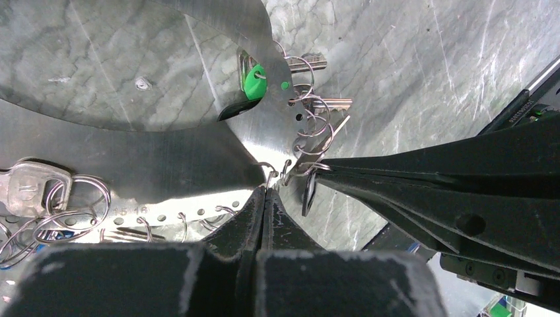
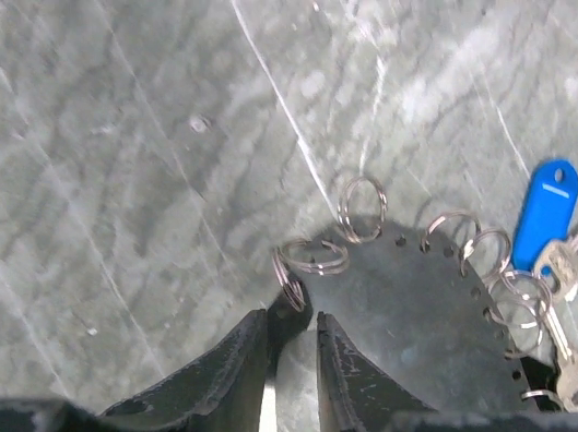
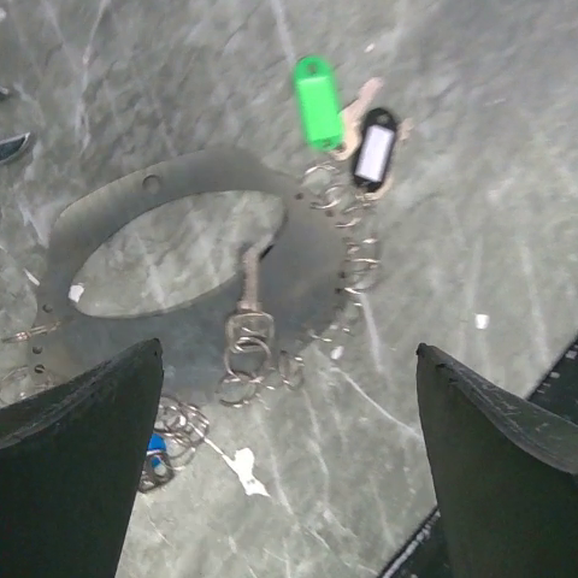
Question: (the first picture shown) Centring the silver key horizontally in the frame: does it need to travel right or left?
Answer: right

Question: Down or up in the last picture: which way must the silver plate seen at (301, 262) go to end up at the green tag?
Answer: up

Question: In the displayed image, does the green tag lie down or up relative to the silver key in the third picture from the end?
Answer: up

